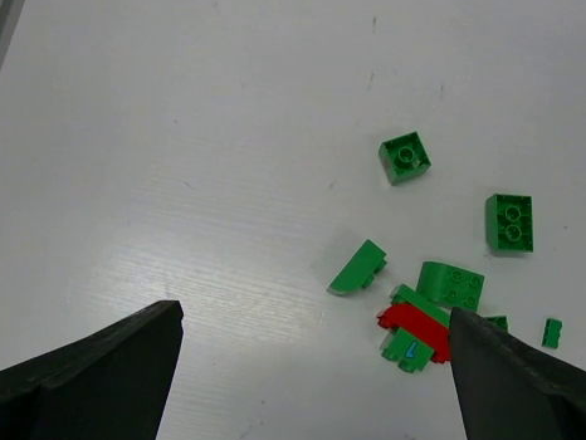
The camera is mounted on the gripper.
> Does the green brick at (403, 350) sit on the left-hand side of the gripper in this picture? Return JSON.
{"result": false}
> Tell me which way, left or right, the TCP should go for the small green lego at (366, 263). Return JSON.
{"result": "right"}
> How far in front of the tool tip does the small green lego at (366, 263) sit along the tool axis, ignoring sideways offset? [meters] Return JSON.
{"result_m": 0.153}
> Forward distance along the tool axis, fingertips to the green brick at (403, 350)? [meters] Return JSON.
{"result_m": 0.100}
